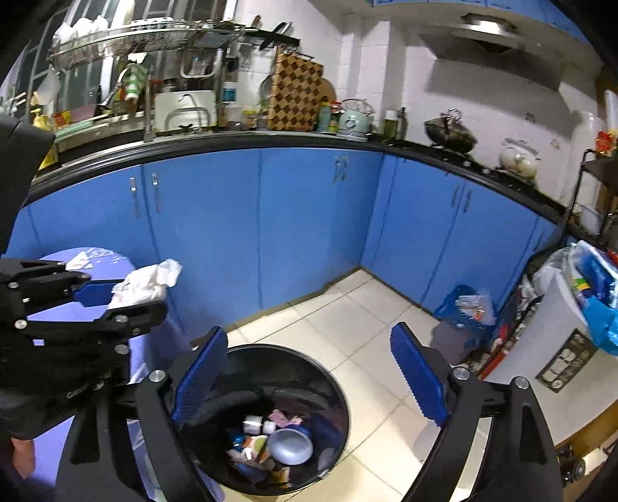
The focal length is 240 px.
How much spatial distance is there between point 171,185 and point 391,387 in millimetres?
1047

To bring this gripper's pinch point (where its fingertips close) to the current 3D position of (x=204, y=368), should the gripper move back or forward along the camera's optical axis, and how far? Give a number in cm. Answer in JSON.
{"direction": "back", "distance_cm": 4.5}

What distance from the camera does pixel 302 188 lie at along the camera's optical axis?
876 millimetres

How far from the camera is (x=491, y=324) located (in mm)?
724

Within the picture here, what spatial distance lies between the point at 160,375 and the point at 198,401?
19 mm

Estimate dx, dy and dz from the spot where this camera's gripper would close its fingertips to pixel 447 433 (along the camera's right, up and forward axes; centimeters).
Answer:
(3.9, -1.3, -8.3)

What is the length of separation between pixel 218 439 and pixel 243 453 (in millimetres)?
58

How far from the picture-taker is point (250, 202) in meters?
0.77

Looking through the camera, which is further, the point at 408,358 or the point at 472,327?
the point at 472,327

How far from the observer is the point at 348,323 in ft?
3.67

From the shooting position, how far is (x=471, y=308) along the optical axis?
0.81 m

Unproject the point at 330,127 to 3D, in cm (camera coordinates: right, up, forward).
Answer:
(14.2, 88.5, 137.5)

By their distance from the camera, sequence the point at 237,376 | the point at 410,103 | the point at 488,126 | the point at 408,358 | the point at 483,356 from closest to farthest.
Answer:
1. the point at 408,358
2. the point at 237,376
3. the point at 483,356
4. the point at 488,126
5. the point at 410,103

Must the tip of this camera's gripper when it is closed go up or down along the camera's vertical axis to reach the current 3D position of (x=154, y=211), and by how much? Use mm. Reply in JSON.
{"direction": "up", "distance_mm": 179}

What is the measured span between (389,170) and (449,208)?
373 millimetres

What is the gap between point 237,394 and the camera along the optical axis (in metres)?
0.38

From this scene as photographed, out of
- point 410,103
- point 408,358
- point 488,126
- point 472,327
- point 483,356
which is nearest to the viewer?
point 408,358

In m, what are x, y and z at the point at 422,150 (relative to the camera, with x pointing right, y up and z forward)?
(0.754, 0.737, 1.317)

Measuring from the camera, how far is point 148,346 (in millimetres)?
238

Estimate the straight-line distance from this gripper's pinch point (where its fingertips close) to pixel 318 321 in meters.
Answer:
1.02

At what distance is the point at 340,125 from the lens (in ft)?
4.21

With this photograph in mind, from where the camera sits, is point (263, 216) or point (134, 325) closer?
point (134, 325)

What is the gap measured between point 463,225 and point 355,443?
99.4 cm

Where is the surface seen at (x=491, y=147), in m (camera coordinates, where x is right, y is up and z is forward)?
(1.142, 0.718, 1.022)

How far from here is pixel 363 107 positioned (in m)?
1.26

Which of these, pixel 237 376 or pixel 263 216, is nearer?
pixel 237 376

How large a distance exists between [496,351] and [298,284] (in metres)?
0.90
